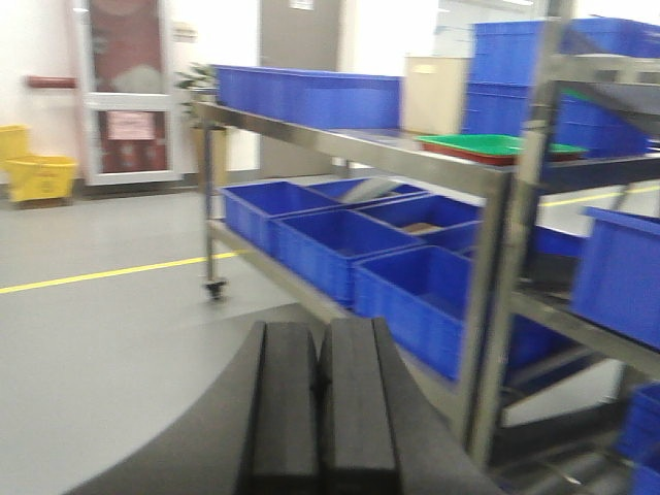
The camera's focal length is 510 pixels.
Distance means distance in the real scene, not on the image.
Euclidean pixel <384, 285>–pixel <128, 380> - 1.0 meters
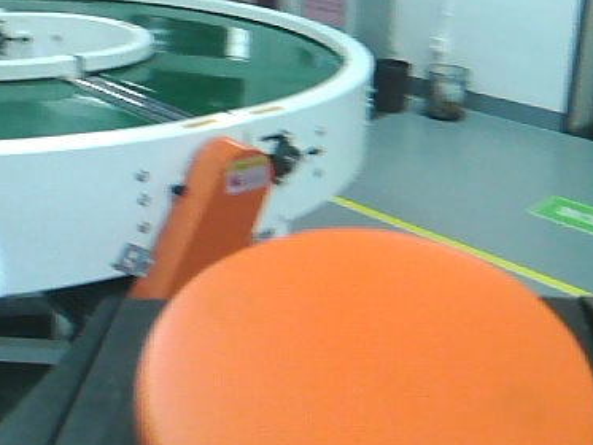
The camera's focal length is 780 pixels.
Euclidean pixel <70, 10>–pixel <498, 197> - 1.8 meters
